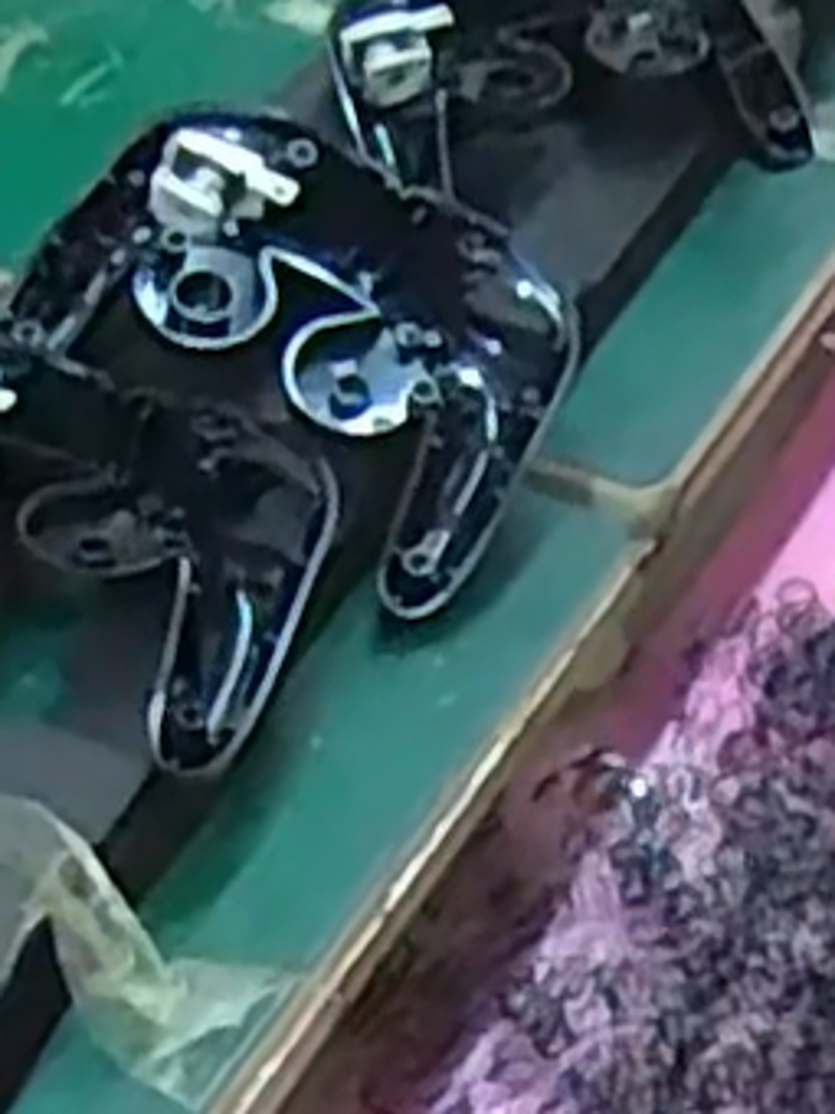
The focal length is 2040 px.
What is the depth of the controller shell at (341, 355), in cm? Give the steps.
Edges: (108, 167), (522, 476)
True span ≈ 13.5 cm
Span in the image = √((522 - 108)² + (476 - 167)²) = 517 px
Depth = focal length × true span / span in the image = 2040 × 13.5 / 517 = 53.3 cm
